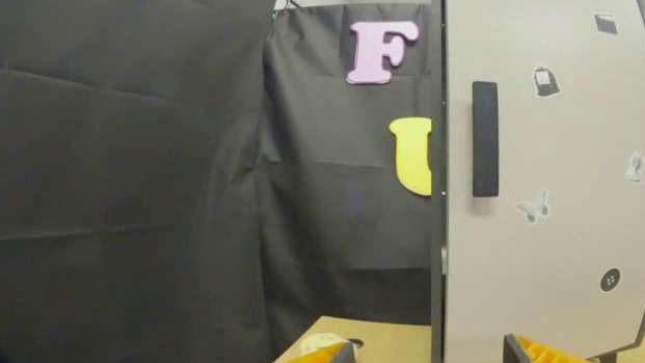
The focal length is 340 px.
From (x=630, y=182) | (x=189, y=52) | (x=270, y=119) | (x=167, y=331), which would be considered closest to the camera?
(x=630, y=182)

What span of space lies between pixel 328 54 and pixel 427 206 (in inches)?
37.75

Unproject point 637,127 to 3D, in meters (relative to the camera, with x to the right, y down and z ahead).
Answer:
(0.445, -0.088, 0.312)

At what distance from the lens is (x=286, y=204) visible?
138.1 cm

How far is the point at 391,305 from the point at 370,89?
1.04 meters

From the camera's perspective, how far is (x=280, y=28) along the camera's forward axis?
161.4 cm

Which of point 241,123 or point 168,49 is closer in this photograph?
point 168,49

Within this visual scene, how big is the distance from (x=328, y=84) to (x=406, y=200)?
70.6cm

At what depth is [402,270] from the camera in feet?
3.82

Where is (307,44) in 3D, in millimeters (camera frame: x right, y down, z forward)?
(-112, -781, 1573)

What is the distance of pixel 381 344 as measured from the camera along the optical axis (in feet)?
2.79

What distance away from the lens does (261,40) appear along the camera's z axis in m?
1.58

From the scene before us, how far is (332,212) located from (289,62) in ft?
2.81

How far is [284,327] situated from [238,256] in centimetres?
40.6

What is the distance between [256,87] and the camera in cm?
151.7

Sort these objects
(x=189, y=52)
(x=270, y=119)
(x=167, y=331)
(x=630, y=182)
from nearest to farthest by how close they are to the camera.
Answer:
(x=630, y=182) → (x=167, y=331) → (x=189, y=52) → (x=270, y=119)

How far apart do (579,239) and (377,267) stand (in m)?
0.92

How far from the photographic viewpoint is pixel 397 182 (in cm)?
124.8

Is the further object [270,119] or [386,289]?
[270,119]

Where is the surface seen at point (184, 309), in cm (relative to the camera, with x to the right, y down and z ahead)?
(-49.3, 47.1, 97.7)

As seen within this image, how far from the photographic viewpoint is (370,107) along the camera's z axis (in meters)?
1.41

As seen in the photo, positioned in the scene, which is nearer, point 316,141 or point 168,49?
point 168,49

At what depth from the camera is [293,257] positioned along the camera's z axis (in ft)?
4.37
